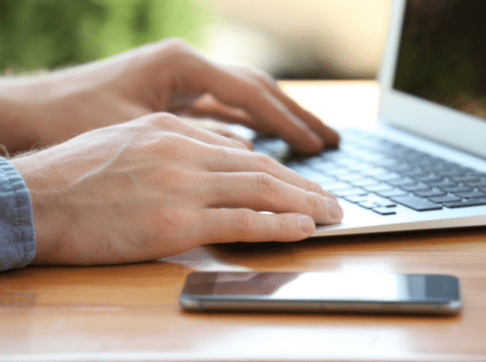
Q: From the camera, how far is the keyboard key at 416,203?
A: Roughly 17.7 in
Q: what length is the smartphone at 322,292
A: Roughly 5.1 in
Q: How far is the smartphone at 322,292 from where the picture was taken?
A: Roughly 14.4 in
